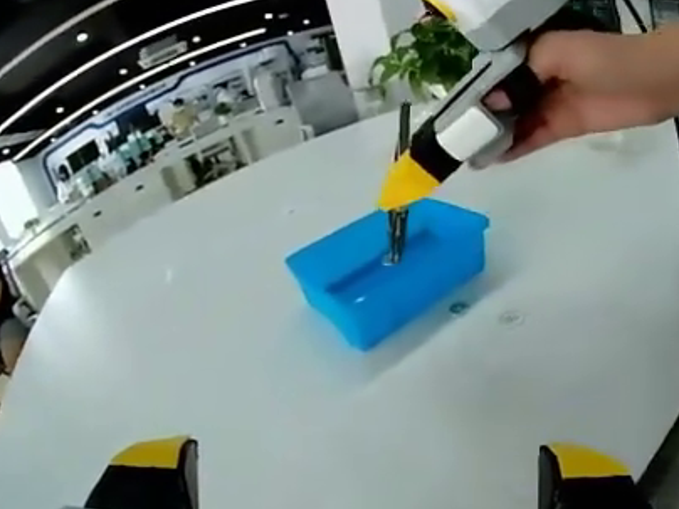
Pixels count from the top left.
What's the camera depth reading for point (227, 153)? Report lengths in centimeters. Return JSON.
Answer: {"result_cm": 415.7}
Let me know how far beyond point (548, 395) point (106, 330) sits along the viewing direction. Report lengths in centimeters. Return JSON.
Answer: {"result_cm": 27.6}
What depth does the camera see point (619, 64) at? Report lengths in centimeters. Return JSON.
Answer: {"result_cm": 11.9}
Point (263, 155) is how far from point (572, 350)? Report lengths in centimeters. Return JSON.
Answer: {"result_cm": 270.8}
